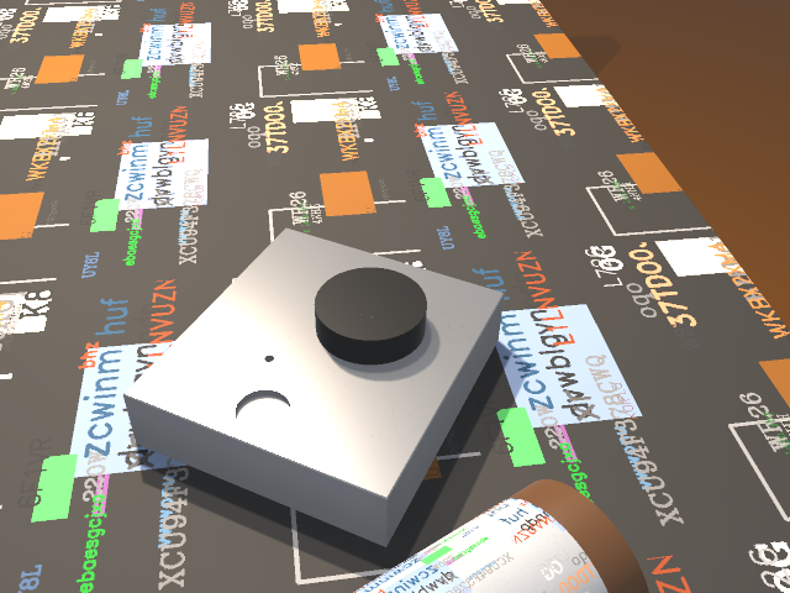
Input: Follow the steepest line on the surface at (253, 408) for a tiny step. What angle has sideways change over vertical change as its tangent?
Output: approximately 90 degrees
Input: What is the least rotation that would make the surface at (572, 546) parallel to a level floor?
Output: approximately 12 degrees
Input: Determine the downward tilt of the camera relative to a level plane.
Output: approximately 40 degrees
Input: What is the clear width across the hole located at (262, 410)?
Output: approximately 2 cm
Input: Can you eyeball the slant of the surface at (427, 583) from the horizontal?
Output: approximately 18 degrees
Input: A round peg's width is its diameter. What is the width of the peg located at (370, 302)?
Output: approximately 5 cm
